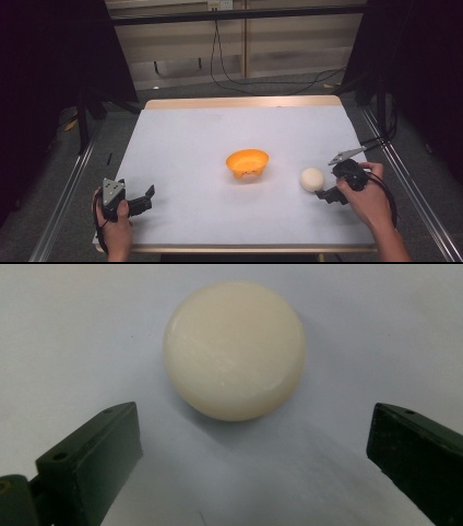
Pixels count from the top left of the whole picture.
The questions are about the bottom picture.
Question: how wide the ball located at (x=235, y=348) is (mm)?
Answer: 63 millimeters

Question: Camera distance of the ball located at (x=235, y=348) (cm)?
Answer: 10.1 centimeters

